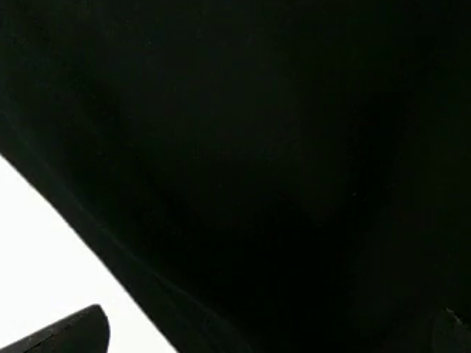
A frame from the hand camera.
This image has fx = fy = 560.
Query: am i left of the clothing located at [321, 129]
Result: Yes
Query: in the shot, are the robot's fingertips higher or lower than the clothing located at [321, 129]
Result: Lower
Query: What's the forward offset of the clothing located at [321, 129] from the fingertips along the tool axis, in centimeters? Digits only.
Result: 5.0
